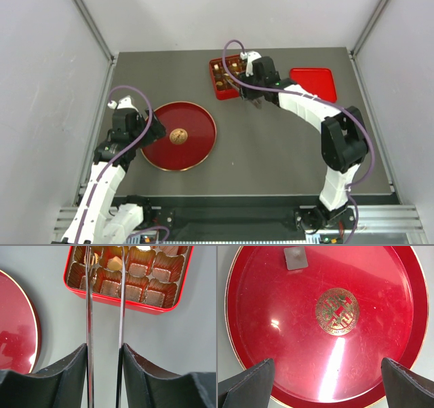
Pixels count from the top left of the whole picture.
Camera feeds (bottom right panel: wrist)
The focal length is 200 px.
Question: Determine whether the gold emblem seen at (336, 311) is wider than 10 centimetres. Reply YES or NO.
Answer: NO

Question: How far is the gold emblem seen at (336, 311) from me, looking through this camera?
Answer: About 11.8 inches

